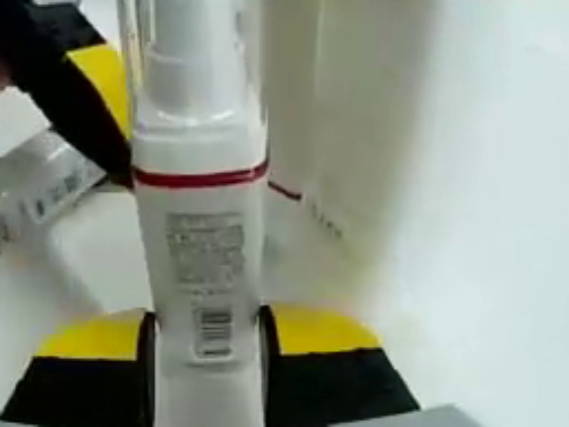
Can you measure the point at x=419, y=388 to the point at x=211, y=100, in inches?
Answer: About 4.8 inches.
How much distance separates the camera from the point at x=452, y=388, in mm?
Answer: About 146 millimetres.
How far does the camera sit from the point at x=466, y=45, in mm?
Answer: About 80 millimetres.
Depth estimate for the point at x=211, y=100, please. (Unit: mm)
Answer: About 77 millimetres.
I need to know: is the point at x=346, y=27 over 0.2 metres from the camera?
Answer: No.
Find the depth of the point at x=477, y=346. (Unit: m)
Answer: About 0.159 metres.
